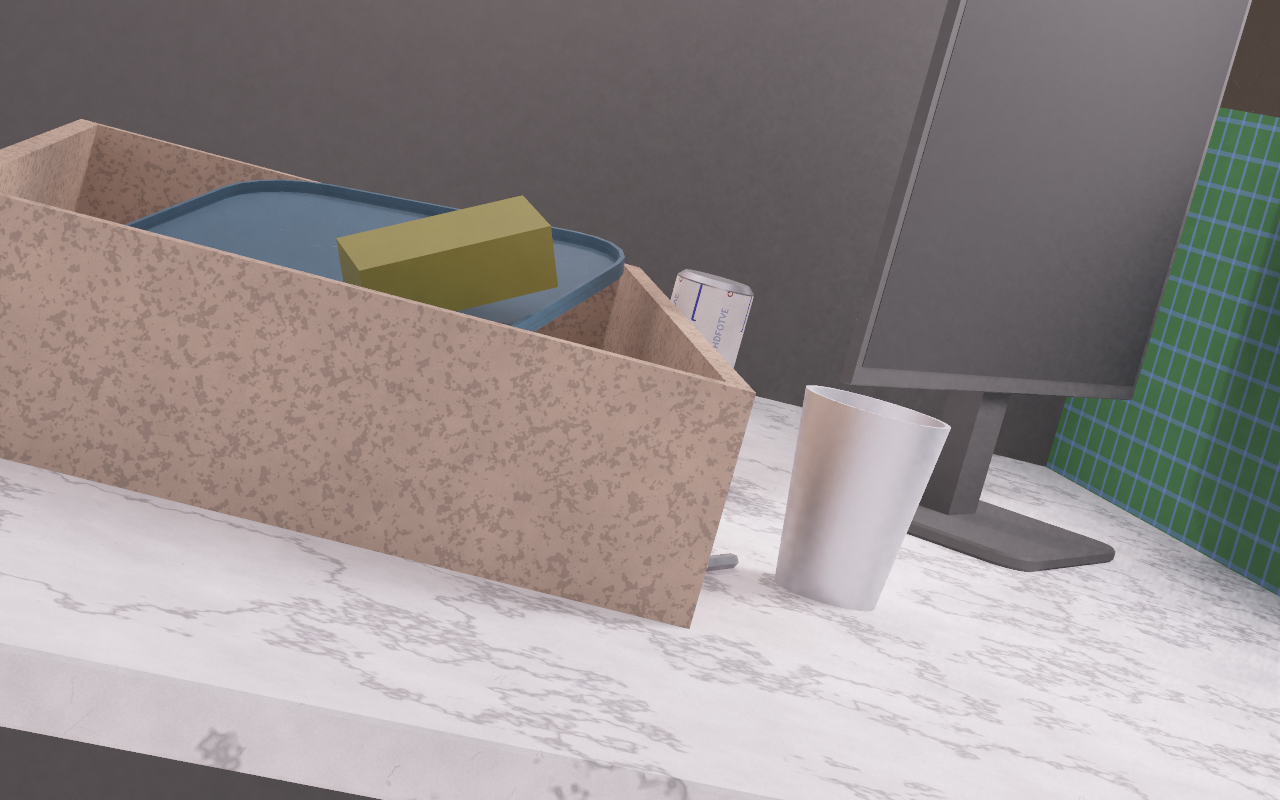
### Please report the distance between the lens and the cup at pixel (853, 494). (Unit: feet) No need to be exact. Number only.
5

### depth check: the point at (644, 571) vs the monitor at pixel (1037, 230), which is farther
monitor at pixel (1037, 230)

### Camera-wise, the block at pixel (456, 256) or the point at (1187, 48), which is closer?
block at pixel (456, 256)

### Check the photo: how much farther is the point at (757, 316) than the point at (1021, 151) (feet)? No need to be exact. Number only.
2

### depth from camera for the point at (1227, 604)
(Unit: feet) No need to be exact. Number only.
6

